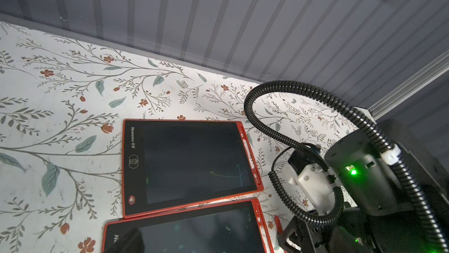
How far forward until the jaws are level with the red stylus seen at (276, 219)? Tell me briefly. Approx. 6.5 in.
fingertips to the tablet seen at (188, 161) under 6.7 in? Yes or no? no
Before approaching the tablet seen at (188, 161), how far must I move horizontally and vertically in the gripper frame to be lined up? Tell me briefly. Move 3.0 in to the left and 4.1 in down.
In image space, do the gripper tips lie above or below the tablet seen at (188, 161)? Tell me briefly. In the photo, the gripper tips are below the tablet seen at (188, 161).
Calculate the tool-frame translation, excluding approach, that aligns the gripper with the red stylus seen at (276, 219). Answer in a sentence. Move the gripper 2.8 in to the right and 7.6 in down.
